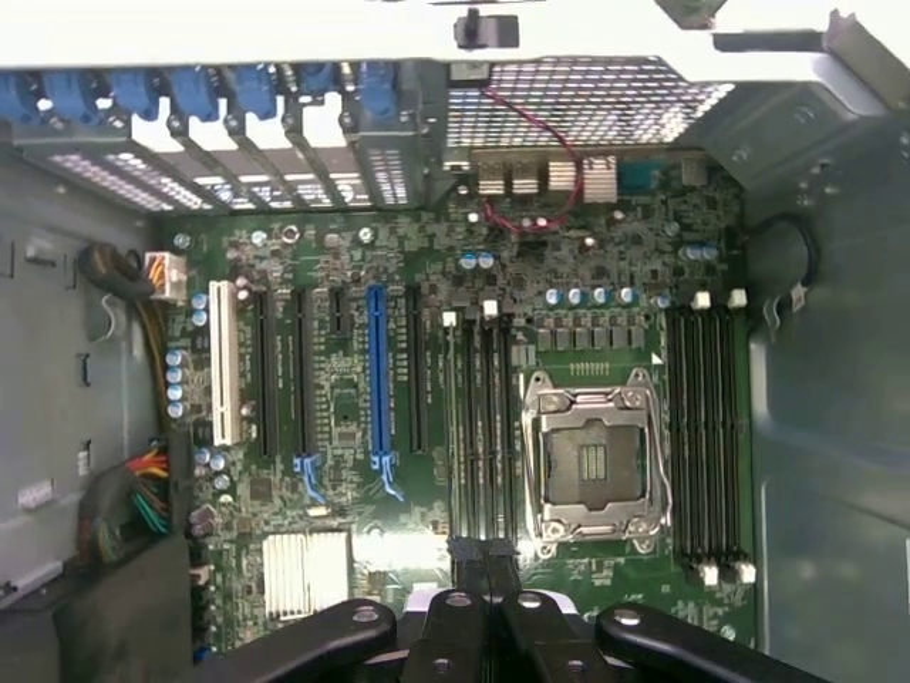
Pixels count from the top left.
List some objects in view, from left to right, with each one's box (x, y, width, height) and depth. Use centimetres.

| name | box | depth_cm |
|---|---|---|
| blue plastic latch | [41, 70, 61, 55] | 18.4 |
| blue plastic latch | [108, 70, 51, 51] | 18.5 |
| multicolored wire bundle | [127, 448, 42, 87] | 27.2 |
| blue plastic latch | [166, 67, 53, 55] | 18.5 |
| green motherboard | [166, 165, 590, 485] | 30.9 |
| white expansion slot | [209, 282, 33, 163] | 29.4 |
| blue plastic latch | [230, 64, 47, 57] | 18.6 |
| black memory slot | [252, 292, 28, 166] | 30.2 |
| black memory slot | [291, 289, 26, 165] | 30.5 |
| blue expansion slot | [293, 455, 33, 50] | 29.4 |
| blue plastic latch | [297, 63, 40, 34] | 19.1 |
| black memory slot | [328, 287, 23, 50] | 30.3 |
| blue plastic latch | [358, 61, 40, 59] | 18.9 |
| blue expansion slot | [367, 285, 37, 216] | 29.9 |
| black memory slot | [404, 286, 24, 166] | 30.2 |
| black memory slot | [461, 319, 18, 219] | 30.5 |
| black memory slot | [479, 322, 21, 216] | 30.5 |
| black memory slot | [496, 317, 22, 225] | 30.7 |

